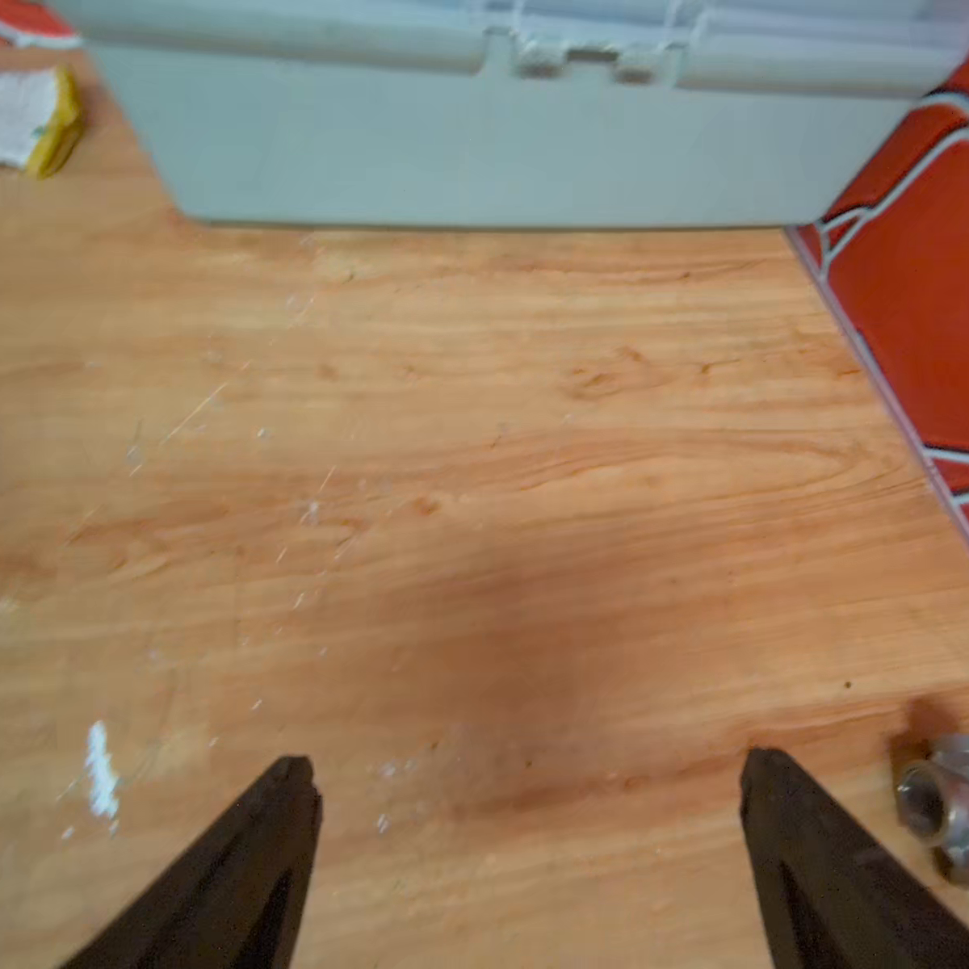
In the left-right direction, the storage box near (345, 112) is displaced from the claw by 3.4 inches left.
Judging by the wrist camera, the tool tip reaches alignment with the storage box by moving up.
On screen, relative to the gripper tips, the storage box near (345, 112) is higher.
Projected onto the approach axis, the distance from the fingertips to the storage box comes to 8.8 inches.
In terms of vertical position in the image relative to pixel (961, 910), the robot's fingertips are further up.
